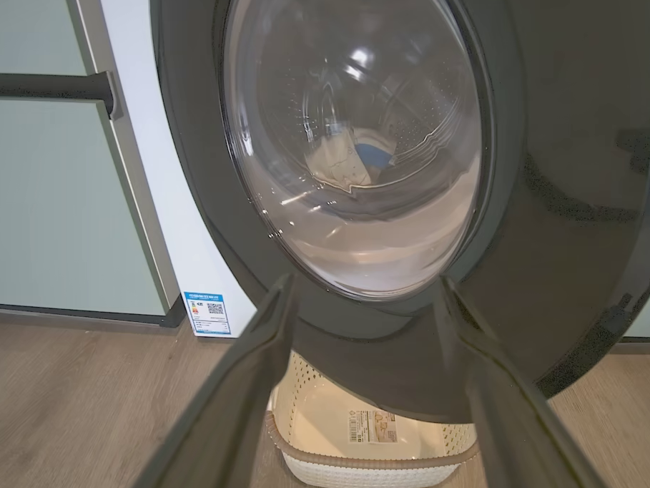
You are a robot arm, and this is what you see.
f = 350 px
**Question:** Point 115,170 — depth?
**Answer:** approximately 50.3 cm

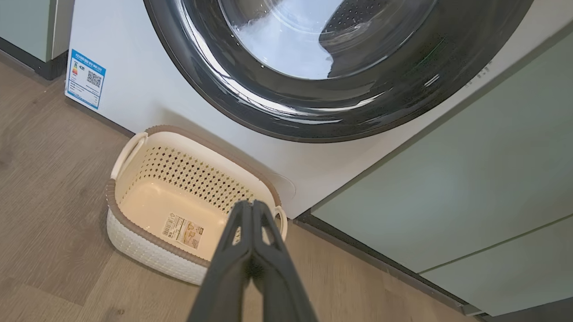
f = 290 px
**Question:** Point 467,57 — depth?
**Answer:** approximately 39.2 cm

